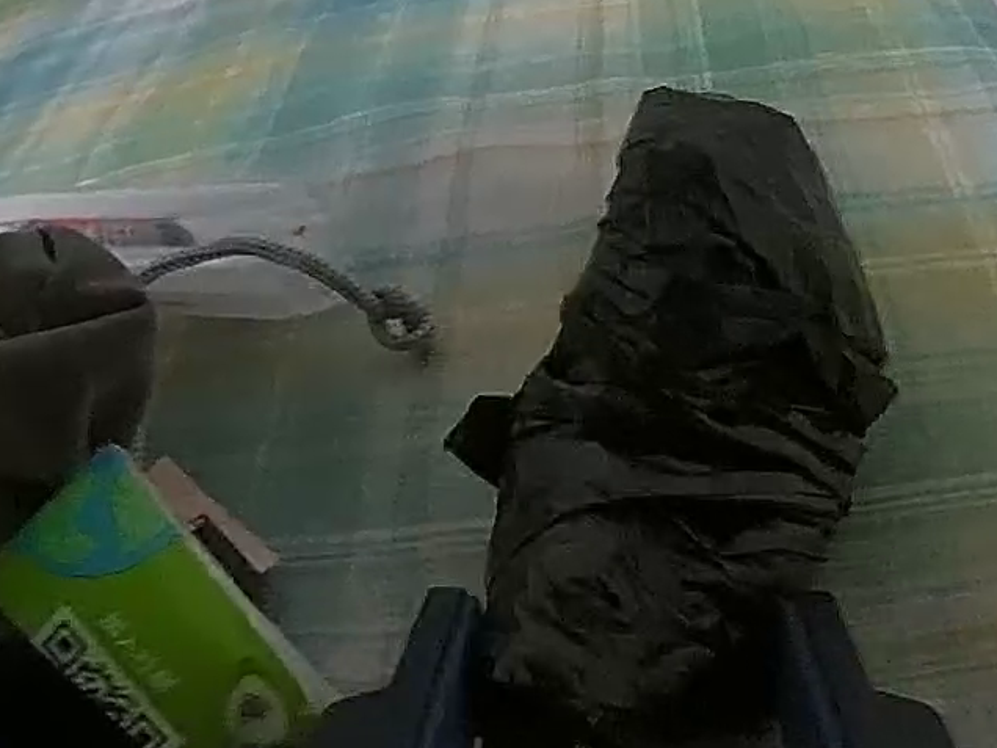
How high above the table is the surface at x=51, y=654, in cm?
3.6 cm
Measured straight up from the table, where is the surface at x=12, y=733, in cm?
3.3 cm
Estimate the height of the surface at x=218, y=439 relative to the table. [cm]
0.0 cm
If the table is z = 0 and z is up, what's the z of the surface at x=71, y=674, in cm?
3.4 cm
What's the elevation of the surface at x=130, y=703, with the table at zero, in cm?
3.1 cm
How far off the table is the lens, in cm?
12.6 cm
